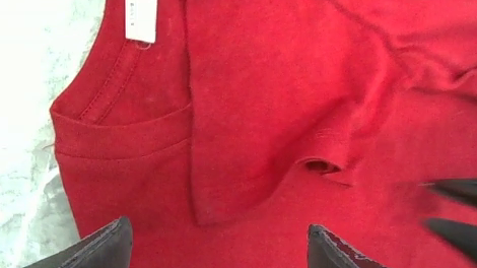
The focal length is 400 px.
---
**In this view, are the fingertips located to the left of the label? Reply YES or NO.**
NO

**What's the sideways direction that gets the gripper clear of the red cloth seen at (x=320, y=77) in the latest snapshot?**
Left

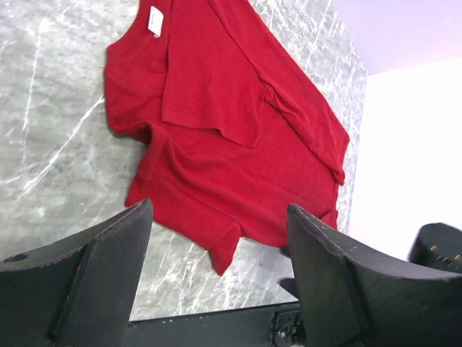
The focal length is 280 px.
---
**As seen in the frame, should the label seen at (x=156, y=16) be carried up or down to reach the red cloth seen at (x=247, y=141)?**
Down

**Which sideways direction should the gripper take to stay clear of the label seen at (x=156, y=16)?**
Right

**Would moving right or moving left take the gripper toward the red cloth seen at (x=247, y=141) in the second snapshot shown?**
Right

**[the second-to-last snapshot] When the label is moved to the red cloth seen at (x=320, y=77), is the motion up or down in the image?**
Down

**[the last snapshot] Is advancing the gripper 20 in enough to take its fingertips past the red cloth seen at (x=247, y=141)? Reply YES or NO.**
YES

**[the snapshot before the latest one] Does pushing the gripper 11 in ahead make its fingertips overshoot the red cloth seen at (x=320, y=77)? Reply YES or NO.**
YES

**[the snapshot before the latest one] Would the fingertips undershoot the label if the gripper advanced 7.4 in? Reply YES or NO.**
NO

